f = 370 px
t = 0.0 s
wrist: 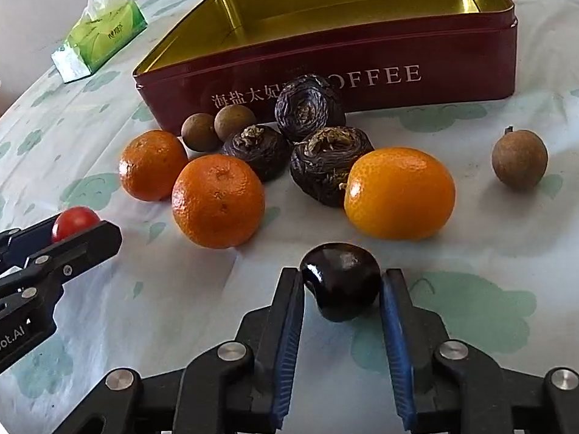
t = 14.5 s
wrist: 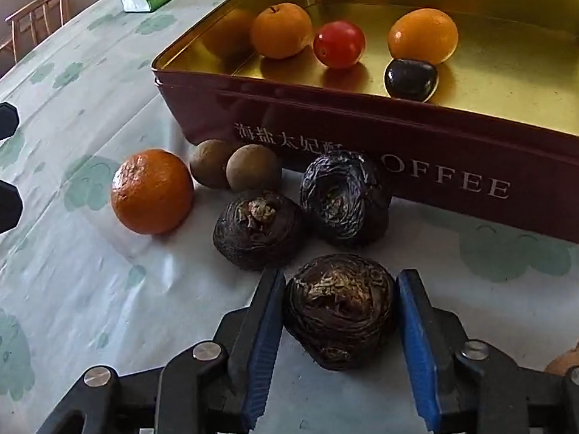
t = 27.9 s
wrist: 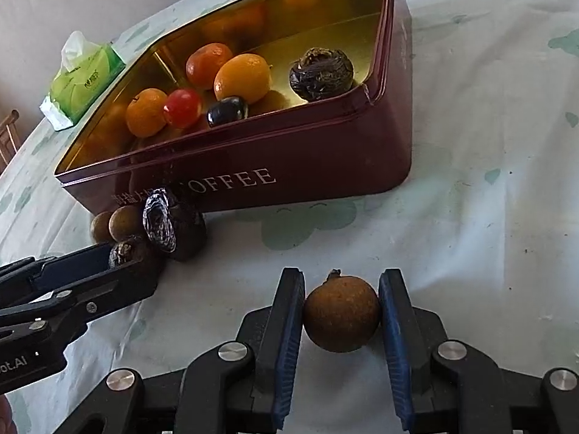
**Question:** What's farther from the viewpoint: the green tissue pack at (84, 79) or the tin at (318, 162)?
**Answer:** green tissue pack

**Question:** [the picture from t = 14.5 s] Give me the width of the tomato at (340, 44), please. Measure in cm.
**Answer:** 3.0

